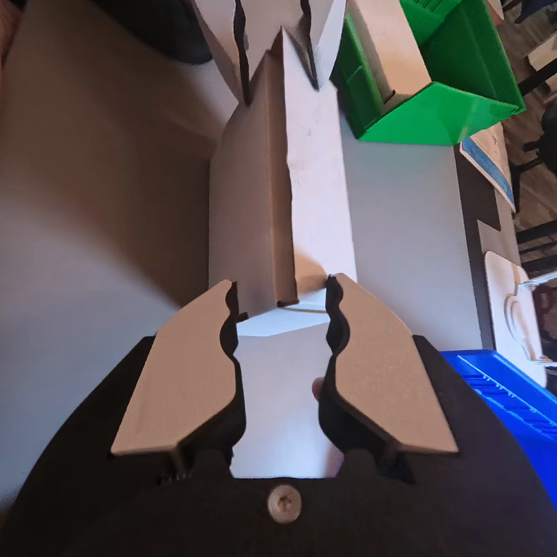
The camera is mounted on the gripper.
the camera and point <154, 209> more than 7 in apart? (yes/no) Yes.
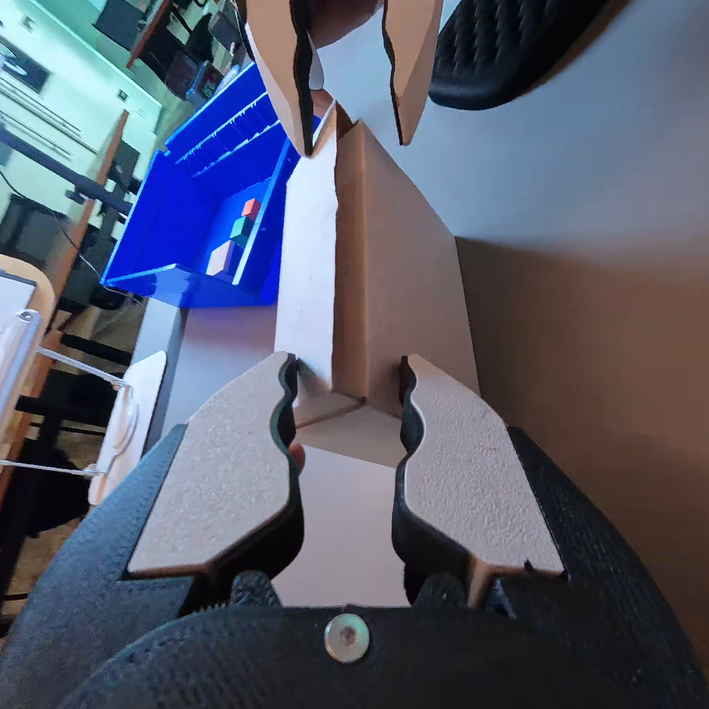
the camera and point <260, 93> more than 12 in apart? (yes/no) Yes.
